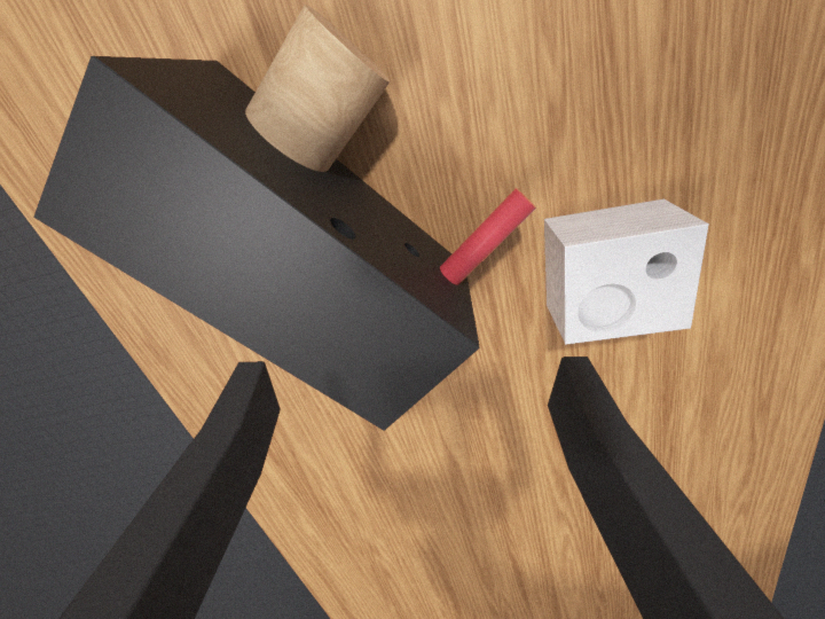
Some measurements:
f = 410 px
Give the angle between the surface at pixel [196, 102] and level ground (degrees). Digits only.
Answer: 90
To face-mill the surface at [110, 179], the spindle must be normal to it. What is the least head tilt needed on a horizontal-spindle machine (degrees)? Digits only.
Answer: 90
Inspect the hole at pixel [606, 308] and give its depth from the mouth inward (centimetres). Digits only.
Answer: 0.6
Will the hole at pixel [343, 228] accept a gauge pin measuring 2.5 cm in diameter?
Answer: no
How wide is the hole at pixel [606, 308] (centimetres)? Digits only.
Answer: 3.2
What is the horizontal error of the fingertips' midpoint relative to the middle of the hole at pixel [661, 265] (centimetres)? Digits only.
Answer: 12.9
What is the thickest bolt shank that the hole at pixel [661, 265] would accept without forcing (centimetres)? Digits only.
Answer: 1.6
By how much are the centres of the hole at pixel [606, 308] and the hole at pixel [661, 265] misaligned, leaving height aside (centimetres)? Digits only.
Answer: 3.5
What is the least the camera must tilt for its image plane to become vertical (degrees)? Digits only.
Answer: 60
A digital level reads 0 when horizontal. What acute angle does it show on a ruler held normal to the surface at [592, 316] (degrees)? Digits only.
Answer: 90
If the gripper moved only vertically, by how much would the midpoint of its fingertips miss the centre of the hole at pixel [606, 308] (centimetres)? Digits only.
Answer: 11.2
